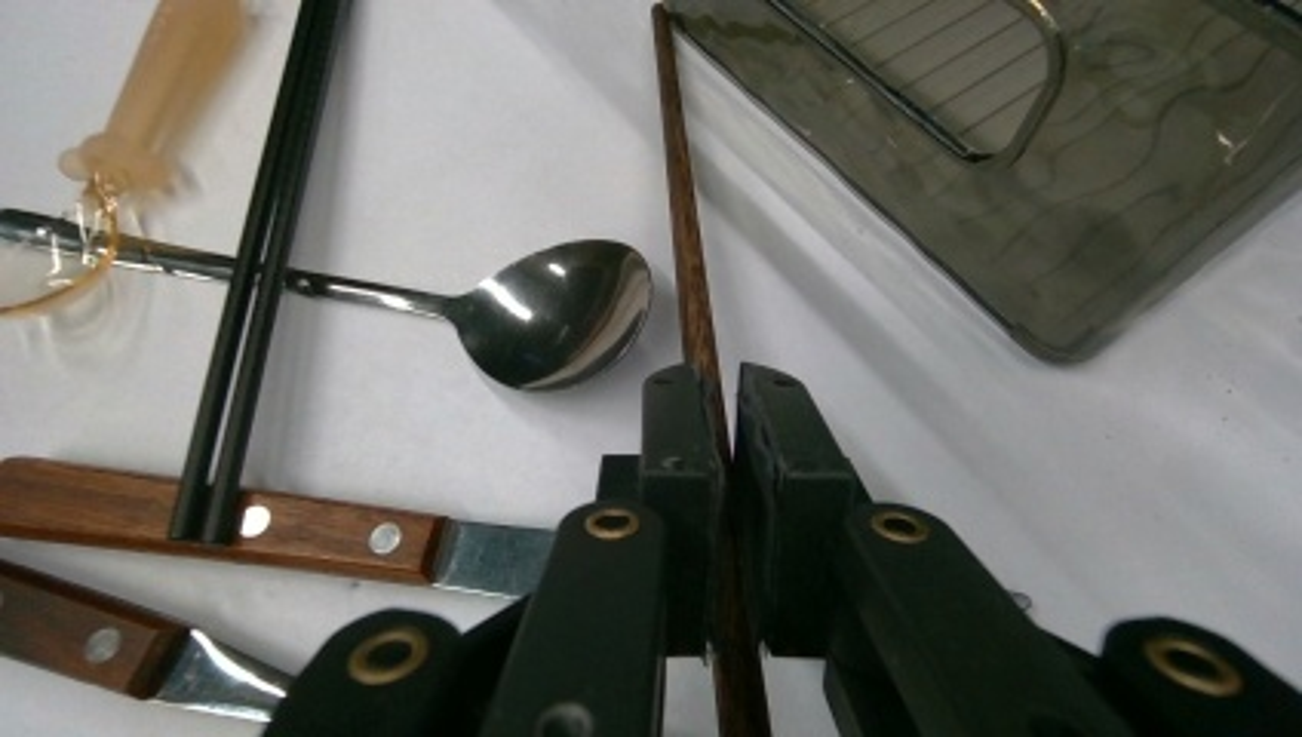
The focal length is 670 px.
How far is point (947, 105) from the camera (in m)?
0.174
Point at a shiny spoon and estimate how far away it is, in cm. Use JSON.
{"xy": [548, 320], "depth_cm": 13.8}
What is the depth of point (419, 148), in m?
0.181
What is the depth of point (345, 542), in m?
0.125
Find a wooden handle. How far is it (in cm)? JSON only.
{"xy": [75, 631], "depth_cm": 12.0}
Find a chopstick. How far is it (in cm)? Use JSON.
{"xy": [204, 514], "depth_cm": 12.7}
